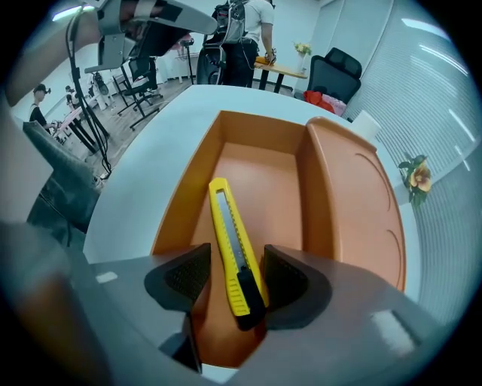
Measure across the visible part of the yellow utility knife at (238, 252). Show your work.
Real span ≈ 3.0 cm
Endpoints: (222, 256), (252, 249)
Span in pixels = √((252 - 222)² + (256 - 249)²) = 31 px
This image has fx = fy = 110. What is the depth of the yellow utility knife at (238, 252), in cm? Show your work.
Distance from the camera = focal length · real span / span in pixels = 110 · 3.0 / 31 = 10.6 cm
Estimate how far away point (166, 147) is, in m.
0.17
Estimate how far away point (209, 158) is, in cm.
12.9
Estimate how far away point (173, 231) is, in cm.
8.4
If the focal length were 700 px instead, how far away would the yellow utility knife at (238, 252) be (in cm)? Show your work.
Distance from the camera = focal length · real span / span in pixels = 700 · 3.0 / 31 = 67.7 cm
